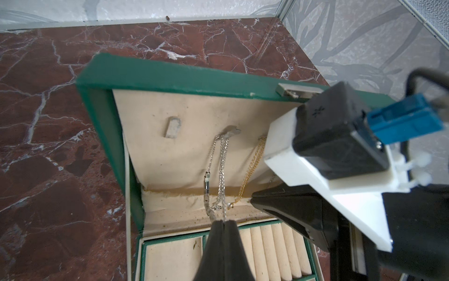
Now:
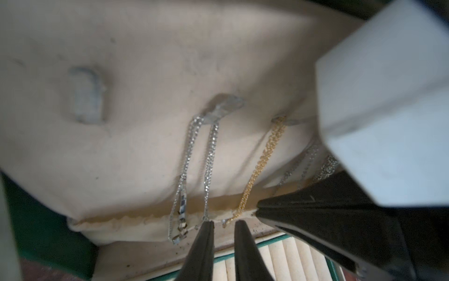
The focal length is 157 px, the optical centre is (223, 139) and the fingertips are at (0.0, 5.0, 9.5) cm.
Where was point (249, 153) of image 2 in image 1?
[246, 158]
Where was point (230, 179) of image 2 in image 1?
[233, 175]
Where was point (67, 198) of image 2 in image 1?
[145, 174]
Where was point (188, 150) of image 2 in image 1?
[211, 153]
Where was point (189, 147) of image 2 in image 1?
[212, 152]
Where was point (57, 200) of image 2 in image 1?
[141, 175]
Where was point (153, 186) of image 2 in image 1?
[187, 174]
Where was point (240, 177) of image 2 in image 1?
[240, 174]
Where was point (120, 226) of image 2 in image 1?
[167, 196]
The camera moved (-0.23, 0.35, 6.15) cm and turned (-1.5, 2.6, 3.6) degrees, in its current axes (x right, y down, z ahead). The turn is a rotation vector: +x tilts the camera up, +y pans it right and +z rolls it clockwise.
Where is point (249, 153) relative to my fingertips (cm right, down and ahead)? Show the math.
In image 1: (246, 158)
Lens distortion: small
With the camera's turn undone = (246, 158) rotated by (1.5, -2.6, -3.6) degrees = (240, 153)
Disparity in x = 240 - 249 = -9 px, too small to triangulate
Estimated depth: about 9.5 cm
Right of the camera = (x - centre x) * depth / focal length = (249 - 223) * 9.5 / 157 = 1.6 cm
Down from the camera = (y - centre y) * depth / focal length = (153 - 139) * 9.5 / 157 = 0.8 cm
From the fingertips = (right, down, depth) - fingertips = (1.6, 0.8, 9.5) - (0.0, 5.0, 9.5) = (1.6, -4.2, 0.0) cm
Is that point where the fingertips would close? no
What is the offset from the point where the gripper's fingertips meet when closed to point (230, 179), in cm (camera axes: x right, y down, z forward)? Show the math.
In image 1: (233, 175)
Lens distortion: small
With the camera's turn undone = (233, 175) rotated by (1.5, -2.6, -3.6) degrees = (228, 170)
Disparity in y = 170 - 179 = -9 px, too small to triangulate
Estimated depth: about 10.8 cm
Right of the camera: about 0.5 cm
Down from the camera: about 2.6 cm
From the fingertips = (right, down, depth) - fingertips = (0.5, 2.6, 10.8) - (0.0, 5.0, 9.5) = (0.5, -2.4, 1.3) cm
Is that point where the fingertips would close? no
